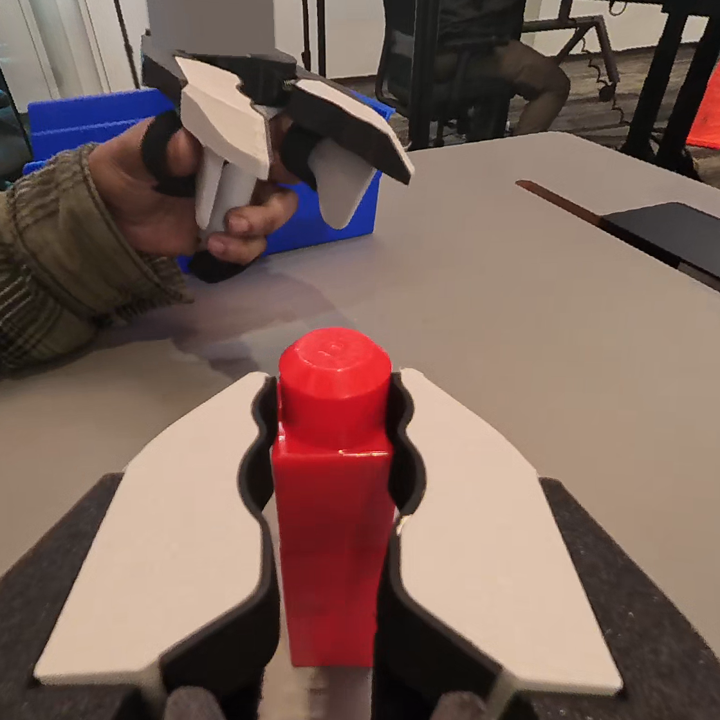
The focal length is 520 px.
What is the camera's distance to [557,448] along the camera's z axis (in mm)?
282

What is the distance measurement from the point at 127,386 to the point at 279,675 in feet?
0.70

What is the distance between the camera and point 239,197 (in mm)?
301

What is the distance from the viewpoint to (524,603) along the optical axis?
0.227ft

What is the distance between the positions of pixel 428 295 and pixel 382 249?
90 millimetres

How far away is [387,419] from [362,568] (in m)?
0.05

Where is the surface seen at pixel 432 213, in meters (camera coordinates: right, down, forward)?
(0.071, -0.143, 0.552)

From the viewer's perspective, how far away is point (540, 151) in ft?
2.34

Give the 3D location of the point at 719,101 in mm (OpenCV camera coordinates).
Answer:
(2004, -1418, 3270)

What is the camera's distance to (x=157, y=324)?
1.260 feet

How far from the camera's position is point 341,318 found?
1.283ft

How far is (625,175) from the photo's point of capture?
63.4 centimetres

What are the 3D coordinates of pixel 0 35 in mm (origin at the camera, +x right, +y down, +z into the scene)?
(-2464, -2182, 3708)

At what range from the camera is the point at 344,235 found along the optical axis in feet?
1.64

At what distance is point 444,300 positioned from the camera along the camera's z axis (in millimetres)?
412
